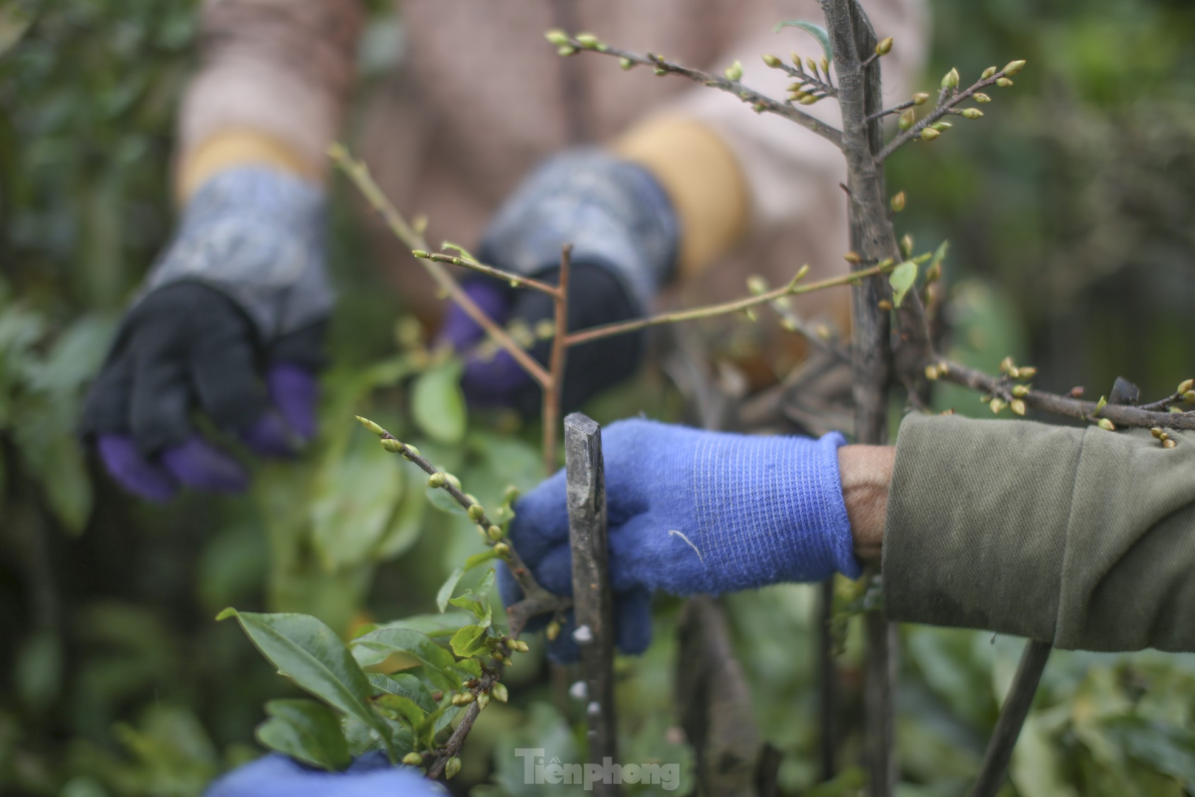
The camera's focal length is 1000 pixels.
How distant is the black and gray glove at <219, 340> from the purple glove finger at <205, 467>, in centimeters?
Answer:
About 7.7 cm.
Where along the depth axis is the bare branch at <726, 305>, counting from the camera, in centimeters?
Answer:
About 45.5 cm.
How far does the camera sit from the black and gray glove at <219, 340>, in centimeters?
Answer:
About 60.0 cm.
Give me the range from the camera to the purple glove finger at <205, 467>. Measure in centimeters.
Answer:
About 59.7 cm.
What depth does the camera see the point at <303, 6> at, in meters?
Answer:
About 0.868 m.
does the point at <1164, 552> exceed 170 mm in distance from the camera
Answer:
Yep.
